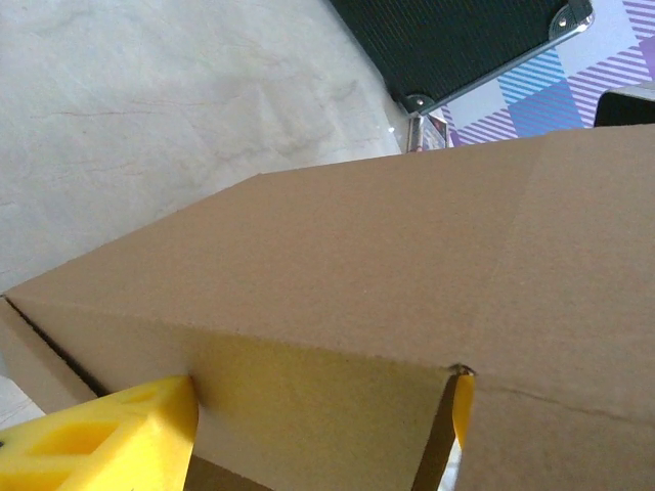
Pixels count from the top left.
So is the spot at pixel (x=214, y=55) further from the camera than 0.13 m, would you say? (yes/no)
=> yes
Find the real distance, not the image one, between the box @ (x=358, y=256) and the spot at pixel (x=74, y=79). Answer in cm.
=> My estimate is 20.6 cm.
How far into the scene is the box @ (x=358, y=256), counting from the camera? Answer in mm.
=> Close to 96 mm.
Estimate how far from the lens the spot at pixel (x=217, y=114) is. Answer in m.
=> I'd say 0.283 m.
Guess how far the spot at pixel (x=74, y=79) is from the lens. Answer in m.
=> 0.213 m, roughly.
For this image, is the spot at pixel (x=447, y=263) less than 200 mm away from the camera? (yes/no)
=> yes
